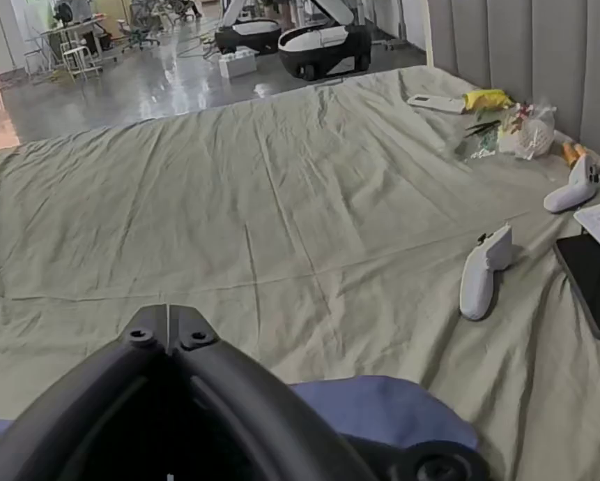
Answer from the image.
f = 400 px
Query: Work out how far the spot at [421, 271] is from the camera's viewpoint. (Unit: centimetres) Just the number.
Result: 50.0
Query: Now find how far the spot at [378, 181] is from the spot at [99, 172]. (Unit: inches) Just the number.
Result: 23.7
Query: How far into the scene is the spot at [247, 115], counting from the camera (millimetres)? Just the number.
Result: 1014
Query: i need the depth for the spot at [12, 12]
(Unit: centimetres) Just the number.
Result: 471.2
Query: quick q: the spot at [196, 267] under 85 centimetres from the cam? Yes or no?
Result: Yes
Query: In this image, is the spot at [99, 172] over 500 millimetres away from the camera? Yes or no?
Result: Yes
